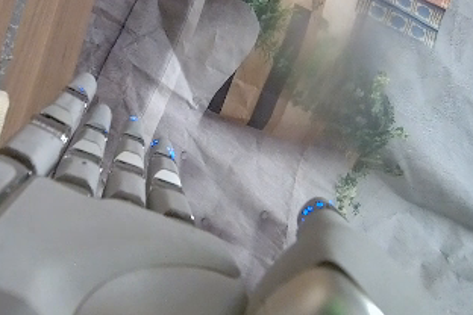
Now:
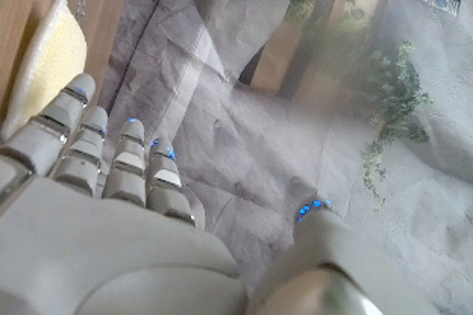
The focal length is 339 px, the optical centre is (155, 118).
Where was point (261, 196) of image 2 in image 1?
[229, 231]
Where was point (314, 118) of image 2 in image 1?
[286, 149]
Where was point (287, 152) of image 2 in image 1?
[257, 184]
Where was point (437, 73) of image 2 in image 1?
[412, 105]
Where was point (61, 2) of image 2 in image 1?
out of view
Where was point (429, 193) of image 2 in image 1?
[404, 228]
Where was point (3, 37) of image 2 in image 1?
out of view
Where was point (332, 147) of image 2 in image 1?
[305, 180]
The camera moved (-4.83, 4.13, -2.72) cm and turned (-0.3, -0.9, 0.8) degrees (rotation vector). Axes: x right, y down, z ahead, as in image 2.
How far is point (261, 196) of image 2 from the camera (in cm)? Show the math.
Match in image 1: (229, 231)
Lens distortion: small, but non-square pixels can throw off triangulation
Depth ≈ 56.0 cm
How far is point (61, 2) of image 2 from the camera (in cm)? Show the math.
Match in image 1: out of view, so can't triangulate
Depth ≈ 19.3 cm
